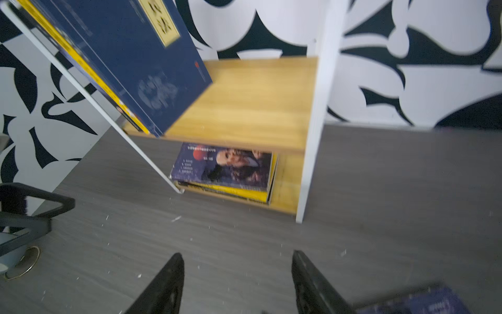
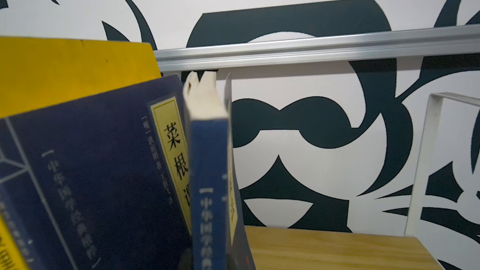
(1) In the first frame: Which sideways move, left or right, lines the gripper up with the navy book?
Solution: Left.
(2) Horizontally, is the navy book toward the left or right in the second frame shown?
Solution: Left.
